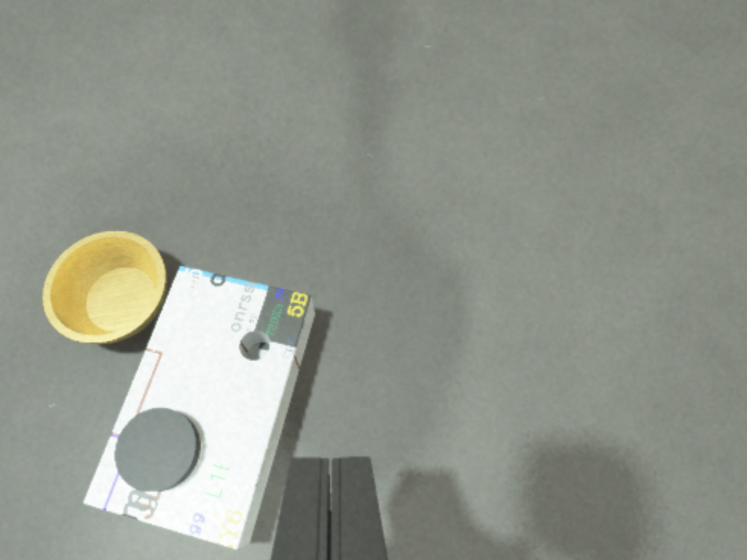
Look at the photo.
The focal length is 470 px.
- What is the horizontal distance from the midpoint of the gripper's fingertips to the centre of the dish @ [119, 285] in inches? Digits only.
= 5.0
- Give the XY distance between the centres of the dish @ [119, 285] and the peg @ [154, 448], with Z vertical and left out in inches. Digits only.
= 3.0
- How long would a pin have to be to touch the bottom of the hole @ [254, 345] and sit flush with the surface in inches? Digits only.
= 0.6
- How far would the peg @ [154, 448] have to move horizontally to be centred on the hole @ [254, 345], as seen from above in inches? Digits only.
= 2.0
